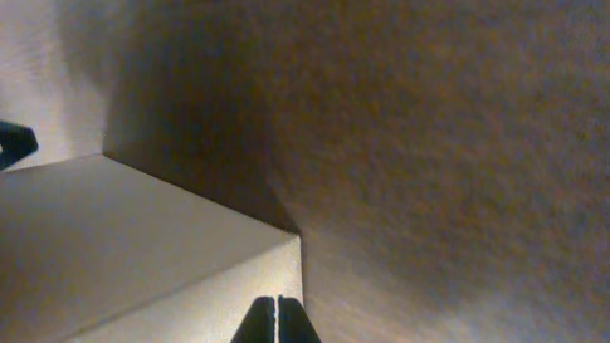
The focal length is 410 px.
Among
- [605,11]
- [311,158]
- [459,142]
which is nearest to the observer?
[605,11]

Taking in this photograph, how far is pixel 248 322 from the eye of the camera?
7.7 cm

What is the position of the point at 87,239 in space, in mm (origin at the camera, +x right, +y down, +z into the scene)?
(-69, 22, 125)

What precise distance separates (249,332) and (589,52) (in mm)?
74

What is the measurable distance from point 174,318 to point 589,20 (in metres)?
0.102

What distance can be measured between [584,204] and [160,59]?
16.3cm

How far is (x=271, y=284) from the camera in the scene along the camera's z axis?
0.122m

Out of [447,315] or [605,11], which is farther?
[447,315]

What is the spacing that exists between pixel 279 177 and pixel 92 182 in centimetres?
10.7

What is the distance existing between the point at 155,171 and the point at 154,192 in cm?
4.0

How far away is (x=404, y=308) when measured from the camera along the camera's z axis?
110mm

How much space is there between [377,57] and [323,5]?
0.071 ft

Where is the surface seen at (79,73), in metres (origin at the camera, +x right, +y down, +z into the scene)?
(-0.155, -0.067, 0.268)

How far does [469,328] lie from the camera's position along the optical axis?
3.82 inches

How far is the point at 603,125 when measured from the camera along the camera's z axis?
0.070 metres

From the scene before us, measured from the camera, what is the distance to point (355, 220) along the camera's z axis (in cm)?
11.5

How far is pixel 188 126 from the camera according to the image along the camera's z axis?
173 millimetres

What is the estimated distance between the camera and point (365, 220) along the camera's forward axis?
0.113m

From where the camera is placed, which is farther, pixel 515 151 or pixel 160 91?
pixel 160 91

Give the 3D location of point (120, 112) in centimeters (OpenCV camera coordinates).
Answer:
(-10.7, -3.4, 22.8)

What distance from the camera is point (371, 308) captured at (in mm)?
118

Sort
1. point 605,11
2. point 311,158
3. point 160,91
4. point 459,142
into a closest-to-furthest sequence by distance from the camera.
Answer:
point 605,11
point 459,142
point 311,158
point 160,91

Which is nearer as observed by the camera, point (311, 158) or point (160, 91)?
point (311, 158)
